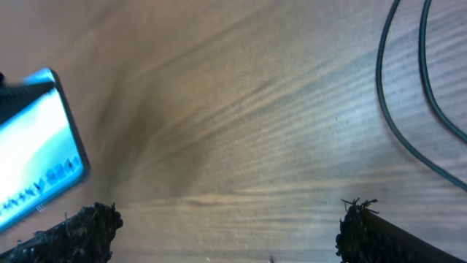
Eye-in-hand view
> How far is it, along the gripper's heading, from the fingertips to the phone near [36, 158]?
Still 8.1 centimeters.
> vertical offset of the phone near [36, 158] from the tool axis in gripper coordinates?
Go 2.2 centimeters down.
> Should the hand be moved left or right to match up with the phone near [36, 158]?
It's left for the phone near [36, 158].
